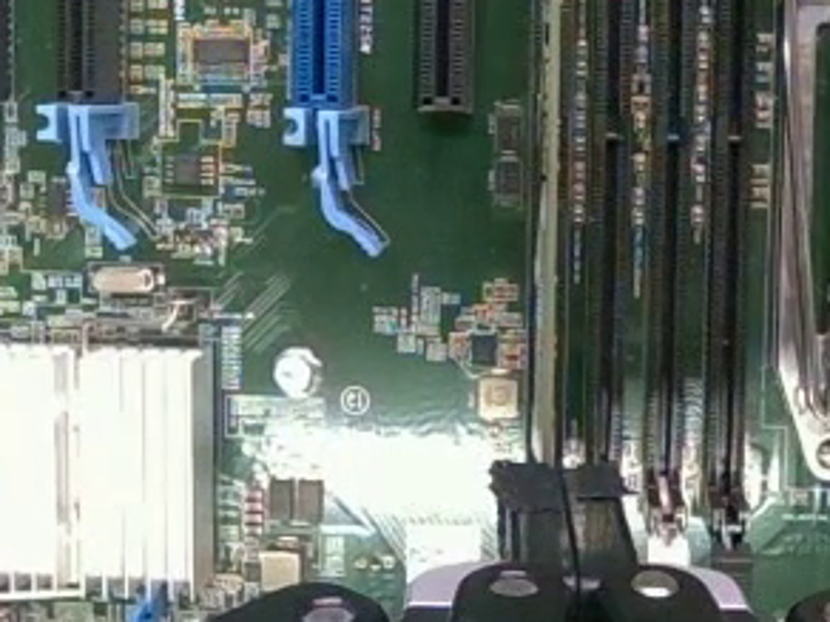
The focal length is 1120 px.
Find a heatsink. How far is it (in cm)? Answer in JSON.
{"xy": [78, 453], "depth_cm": 18.8}
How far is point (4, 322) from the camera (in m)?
0.199
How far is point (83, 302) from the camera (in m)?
0.198
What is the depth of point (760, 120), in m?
0.189
